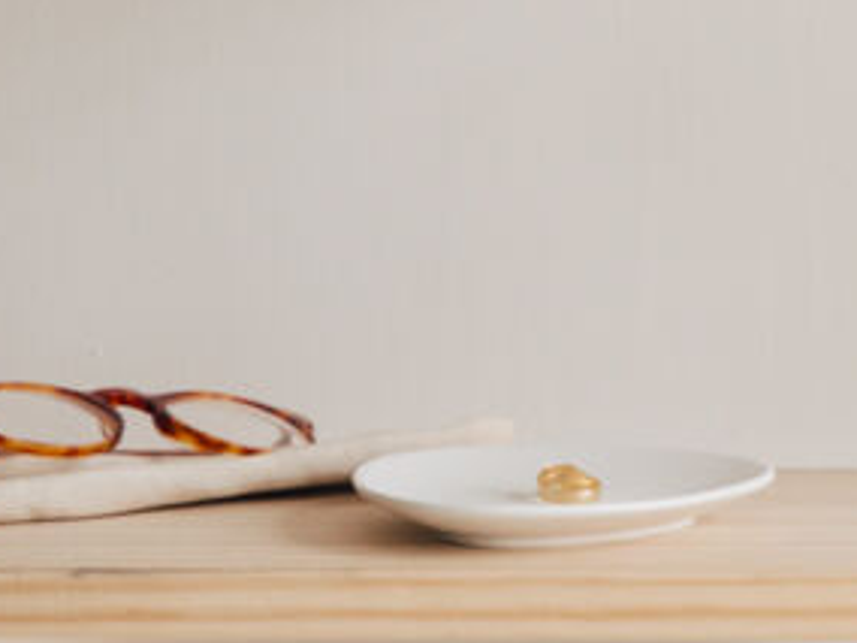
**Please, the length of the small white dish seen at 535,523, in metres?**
roughly 0.12 m

